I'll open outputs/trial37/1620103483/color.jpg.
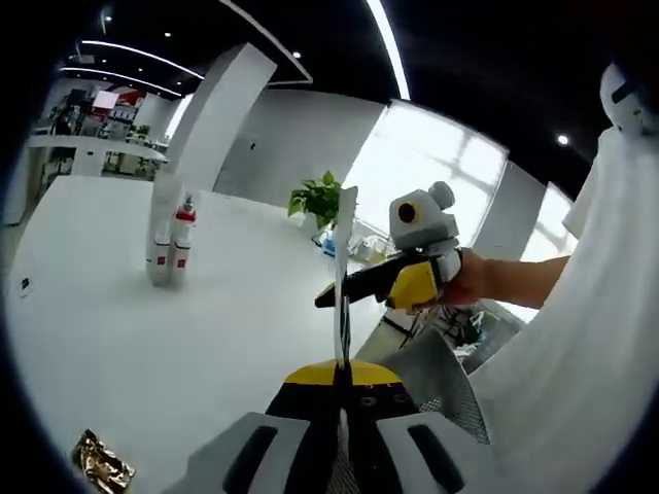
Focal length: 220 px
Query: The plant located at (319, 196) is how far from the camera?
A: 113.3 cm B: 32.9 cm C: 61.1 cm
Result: A
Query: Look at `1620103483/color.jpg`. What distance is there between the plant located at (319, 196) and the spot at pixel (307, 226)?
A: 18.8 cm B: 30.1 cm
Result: A
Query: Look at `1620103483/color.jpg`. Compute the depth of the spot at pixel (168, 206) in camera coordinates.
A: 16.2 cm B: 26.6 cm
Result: B
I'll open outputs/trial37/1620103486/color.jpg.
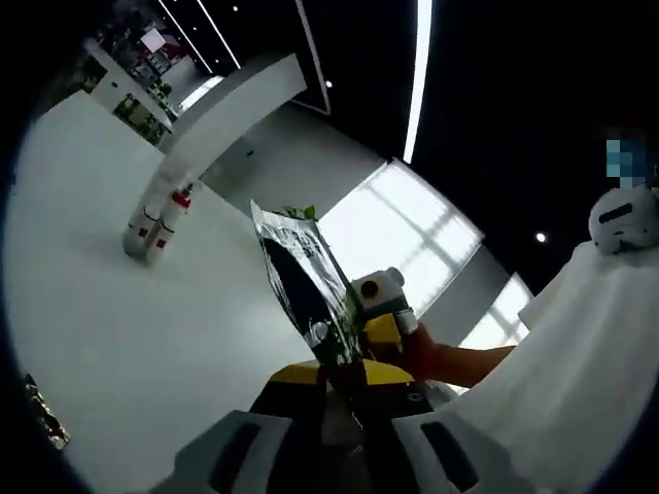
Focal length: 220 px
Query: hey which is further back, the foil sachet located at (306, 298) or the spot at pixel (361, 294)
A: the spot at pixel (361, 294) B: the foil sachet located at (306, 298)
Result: A
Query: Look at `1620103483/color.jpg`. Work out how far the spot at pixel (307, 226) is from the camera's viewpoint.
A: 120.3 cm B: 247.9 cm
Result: A
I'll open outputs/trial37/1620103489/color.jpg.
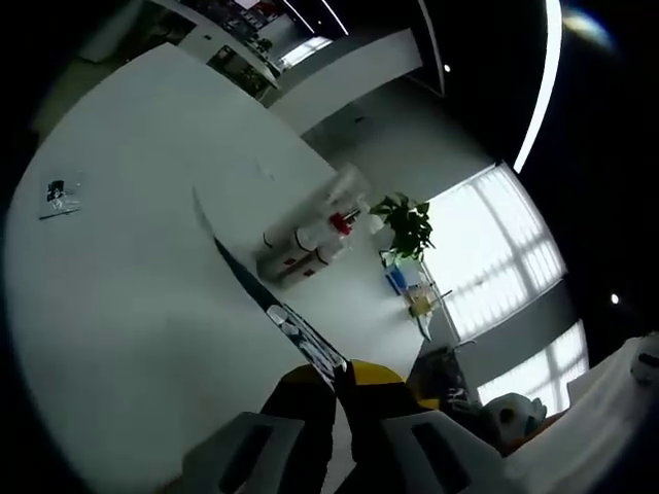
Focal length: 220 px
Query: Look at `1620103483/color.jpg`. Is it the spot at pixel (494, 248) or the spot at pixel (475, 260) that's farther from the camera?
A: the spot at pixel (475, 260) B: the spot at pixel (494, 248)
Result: B
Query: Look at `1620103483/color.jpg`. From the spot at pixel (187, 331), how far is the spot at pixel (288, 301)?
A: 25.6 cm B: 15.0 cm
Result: A
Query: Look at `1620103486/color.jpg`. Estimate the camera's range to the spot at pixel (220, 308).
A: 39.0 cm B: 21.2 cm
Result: A
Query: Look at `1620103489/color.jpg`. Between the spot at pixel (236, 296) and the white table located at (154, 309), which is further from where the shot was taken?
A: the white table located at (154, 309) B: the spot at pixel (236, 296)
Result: B
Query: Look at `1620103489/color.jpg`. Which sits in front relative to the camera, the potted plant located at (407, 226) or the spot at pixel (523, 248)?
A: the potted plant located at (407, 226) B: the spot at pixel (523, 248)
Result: A
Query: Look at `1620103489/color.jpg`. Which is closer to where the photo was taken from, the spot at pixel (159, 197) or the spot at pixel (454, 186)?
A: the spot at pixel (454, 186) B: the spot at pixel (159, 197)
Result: B
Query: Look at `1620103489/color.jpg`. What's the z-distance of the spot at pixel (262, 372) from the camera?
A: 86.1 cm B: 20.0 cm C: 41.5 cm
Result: B
